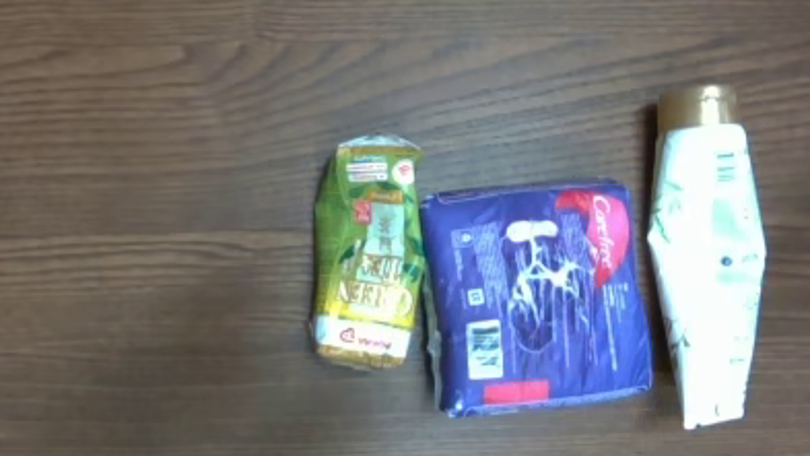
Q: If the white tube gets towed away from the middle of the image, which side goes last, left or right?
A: left
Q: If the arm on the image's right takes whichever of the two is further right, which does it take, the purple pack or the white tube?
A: the white tube
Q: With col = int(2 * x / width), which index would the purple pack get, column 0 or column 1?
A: column 1
